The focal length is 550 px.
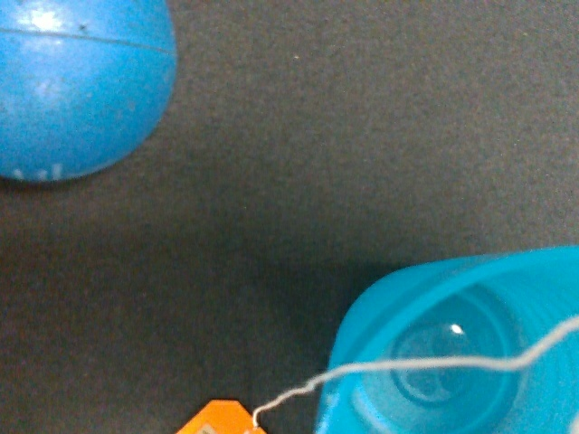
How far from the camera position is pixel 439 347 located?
15.9 centimetres

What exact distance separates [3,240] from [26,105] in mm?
68

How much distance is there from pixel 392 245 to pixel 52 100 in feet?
0.315

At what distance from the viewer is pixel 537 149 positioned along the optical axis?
0.157 m

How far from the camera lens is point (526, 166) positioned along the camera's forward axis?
158 millimetres

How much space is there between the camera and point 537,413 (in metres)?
0.150

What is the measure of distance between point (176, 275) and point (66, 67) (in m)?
0.071

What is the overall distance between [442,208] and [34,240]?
0.118 m

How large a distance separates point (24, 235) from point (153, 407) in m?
0.062

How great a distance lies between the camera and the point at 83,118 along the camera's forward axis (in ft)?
0.370

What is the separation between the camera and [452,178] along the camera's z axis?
0.158 m

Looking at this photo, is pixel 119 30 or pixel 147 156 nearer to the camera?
pixel 119 30

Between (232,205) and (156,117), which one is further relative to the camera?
(232,205)

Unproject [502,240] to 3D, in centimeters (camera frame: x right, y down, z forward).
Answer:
(6.0, 0.6, 15.8)

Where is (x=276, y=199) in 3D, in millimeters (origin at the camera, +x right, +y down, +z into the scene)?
(-4, -5, 159)

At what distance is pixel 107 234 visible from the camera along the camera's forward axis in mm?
159

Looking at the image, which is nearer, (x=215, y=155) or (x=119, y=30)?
(x=119, y=30)

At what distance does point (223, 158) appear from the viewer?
0.520 feet

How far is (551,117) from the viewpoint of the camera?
15.7 cm

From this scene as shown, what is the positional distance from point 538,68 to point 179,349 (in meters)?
0.130

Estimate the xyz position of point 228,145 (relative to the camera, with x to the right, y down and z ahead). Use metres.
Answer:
(-0.018, -0.021, 0.159)
